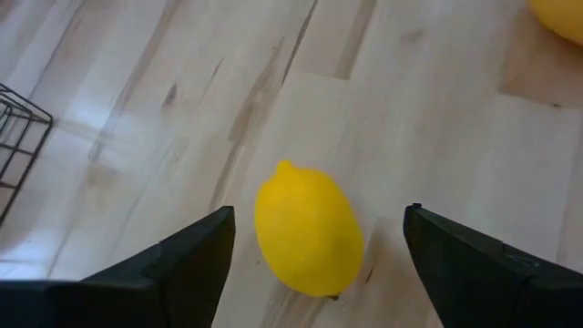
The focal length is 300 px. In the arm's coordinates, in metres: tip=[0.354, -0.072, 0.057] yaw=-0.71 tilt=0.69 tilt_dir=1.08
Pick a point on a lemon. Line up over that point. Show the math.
Lemon: at (308, 239)
Going straight down, the gripper lands at: (326, 226)
Error right in the picture: about -0.007 m
Error up in the picture: about -0.005 m
Picture right, in the arm's axes = (cos(yaw), sin(yaw)) = (cos(-0.71), sin(-0.71)) = (0.758, -0.652)
Picture up, in the arm's axes = (-sin(yaw), cos(yaw)) = (0.652, 0.758)
Move = error right * picture right + error up * picture up = -0.007 * (0.758, -0.652) + (-0.005) * (0.652, 0.758) = (-0.009, 0.001) m
New position = tip + move = (0.354, -0.072) + (-0.009, 0.001) = (0.345, -0.071) m
Length of the move = sqrt((-0.009)^2 + 0.001^2) = 0.009 m
Lined up before moving (within 0.02 m)? 0.009 < 0.02, so yes
